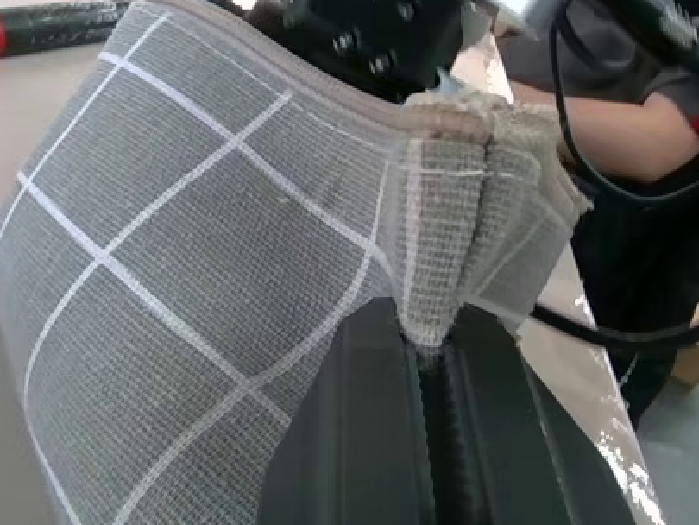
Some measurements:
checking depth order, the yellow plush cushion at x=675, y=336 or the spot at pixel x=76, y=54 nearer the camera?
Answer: This image doesn't seem to have a yellow plush cushion in it.
Give an estimate of the distance between the spot at pixel x=468, y=306 and the spot at pixel x=173, y=247.
Answer: Roughly 6.8 cm in a straight line.
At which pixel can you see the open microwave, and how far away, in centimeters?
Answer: I can't spot any open microwave.
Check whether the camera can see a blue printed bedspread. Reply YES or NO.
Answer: NO.
distance camera the spot at pixel x=320, y=204
Answer: Looks like 12.8 cm.
